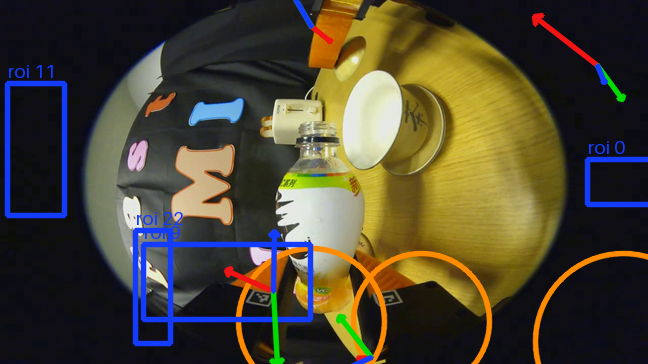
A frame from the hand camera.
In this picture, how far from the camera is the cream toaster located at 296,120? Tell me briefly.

Around 43.4 centimetres.

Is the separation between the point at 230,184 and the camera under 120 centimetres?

Yes.

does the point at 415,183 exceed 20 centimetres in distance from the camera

No.

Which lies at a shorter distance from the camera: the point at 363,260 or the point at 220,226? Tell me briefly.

The point at 363,260.

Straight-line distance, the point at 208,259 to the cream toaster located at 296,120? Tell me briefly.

About 72.4 centimetres apart.

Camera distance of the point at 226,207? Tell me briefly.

Depth: 56.2 centimetres.

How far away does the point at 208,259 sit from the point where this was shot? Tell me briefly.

50.8 centimetres or so.

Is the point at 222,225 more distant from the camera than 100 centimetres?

No.

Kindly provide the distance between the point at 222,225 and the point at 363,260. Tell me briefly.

63.2 centimetres

